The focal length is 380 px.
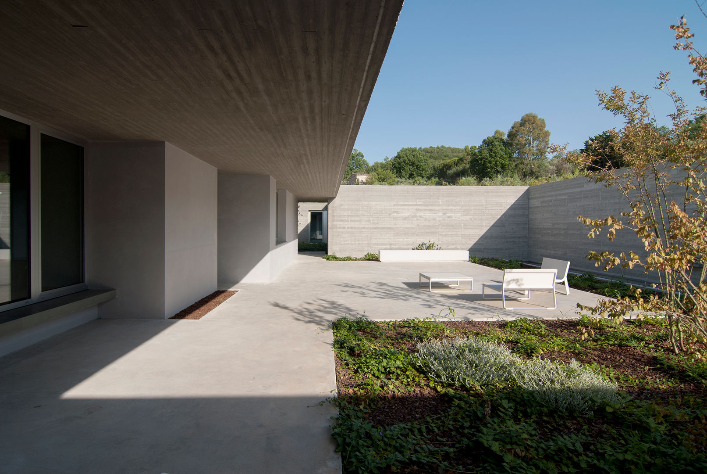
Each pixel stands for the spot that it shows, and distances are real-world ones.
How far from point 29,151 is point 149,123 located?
1453 millimetres

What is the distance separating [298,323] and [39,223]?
349 centimetres

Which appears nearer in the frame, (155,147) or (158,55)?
(158,55)

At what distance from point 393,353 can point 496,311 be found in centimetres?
323

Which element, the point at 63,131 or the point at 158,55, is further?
the point at 63,131

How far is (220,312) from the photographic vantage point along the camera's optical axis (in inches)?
243

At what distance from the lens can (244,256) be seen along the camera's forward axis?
30.9 feet

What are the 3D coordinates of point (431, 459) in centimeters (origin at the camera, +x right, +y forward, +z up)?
(46, 221, -130)

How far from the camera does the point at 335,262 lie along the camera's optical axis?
1470 cm

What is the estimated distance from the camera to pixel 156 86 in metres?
3.34

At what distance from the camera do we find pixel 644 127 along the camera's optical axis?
4309mm

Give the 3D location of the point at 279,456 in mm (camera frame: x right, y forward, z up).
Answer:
(-448, 2293, -1333)

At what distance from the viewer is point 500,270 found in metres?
12.6

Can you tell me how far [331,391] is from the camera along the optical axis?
3.21 meters

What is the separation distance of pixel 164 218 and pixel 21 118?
1920 millimetres

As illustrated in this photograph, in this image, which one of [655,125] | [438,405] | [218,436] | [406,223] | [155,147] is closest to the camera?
[218,436]

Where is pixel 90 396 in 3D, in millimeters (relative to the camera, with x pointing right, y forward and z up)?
(-2154, 3090, -1301)

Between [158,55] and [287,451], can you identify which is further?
[158,55]

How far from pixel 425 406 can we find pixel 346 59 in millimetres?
2737

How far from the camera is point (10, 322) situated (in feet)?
12.0

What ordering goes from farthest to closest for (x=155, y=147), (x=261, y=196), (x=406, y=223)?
1. (x=406, y=223)
2. (x=261, y=196)
3. (x=155, y=147)

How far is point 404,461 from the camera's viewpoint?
2227mm

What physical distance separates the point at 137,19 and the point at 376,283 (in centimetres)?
783
